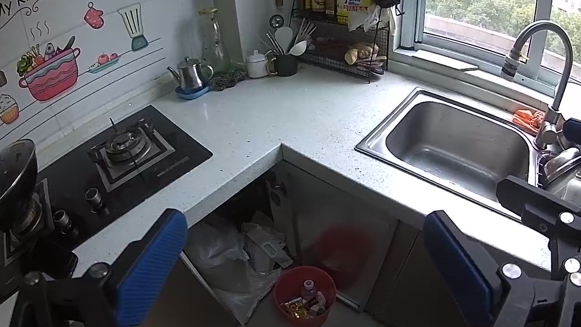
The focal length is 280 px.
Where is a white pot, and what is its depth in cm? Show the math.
Position in the image: (258, 64)
Endpoints: (255, 50), (258, 78)
Apparent size = sqrt((258 - 255)^2 + (78 - 50)^2) = 28 px
Real size: about 10.4 cm
Depth = focal length * real size / apparent size = 280 * 10.4 / 28 = 104.0 cm
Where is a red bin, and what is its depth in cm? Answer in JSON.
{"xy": [306, 297], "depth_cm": 98.8}
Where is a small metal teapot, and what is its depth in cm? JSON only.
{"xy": [192, 74], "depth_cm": 88.2}
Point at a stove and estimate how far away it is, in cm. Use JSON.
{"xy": [103, 169], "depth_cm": 59.3}
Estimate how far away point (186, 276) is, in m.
0.62
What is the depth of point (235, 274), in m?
0.88
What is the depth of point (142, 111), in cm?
84.6
